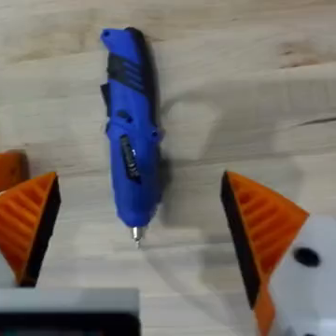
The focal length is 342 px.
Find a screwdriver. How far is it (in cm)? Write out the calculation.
Location: (131, 131)
Edge pixels: (106, 136), (161, 130)
Apparent span = sqrt((161 - 106)**2 + (136 - 130)**2) = 55 px
Real span ~ 5.5 cm
Distance = focal length * real span / apparent span = 342 * 5.5 / 55 = 34.2 cm
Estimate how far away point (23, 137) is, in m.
0.392
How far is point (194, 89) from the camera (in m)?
0.364
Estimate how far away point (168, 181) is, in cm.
37.6
